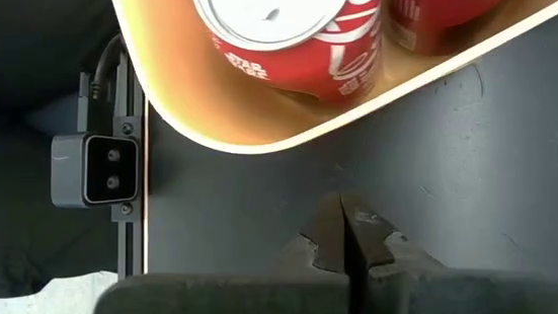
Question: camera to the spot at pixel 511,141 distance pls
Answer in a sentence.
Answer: The spot at pixel 511,141 has a depth from the camera of 18.8 centimetres.

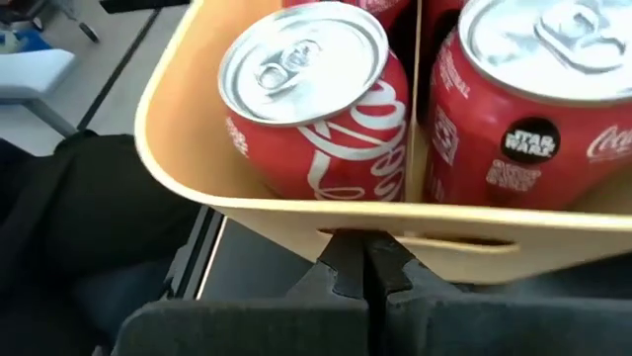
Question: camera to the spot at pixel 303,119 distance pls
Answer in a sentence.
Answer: The spot at pixel 303,119 has a depth from the camera of 9.1 centimetres.

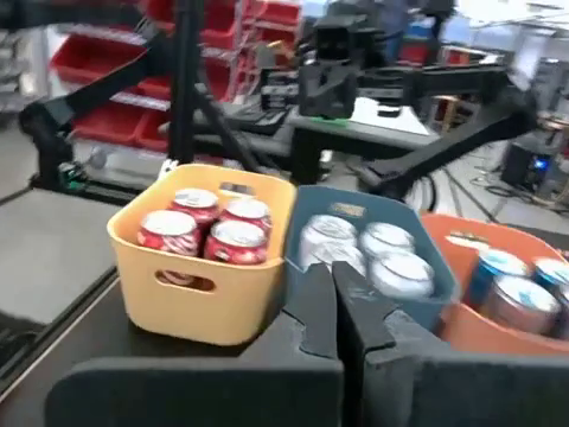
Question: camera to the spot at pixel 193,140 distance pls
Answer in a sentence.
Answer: The spot at pixel 193,140 has a depth from the camera of 64.0 centimetres.

